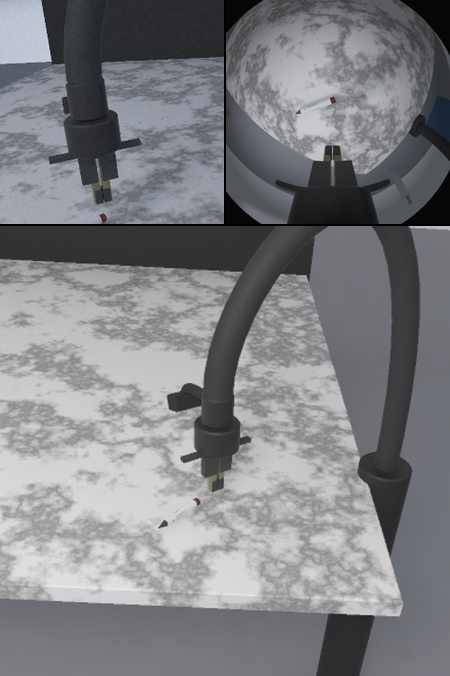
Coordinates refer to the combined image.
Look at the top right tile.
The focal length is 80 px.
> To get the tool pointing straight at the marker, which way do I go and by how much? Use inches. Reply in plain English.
Needs 1.2 in to the left and 2.0 in up to point at the marker.
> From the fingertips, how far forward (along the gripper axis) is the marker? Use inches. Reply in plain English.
Looks like 2.3 in.
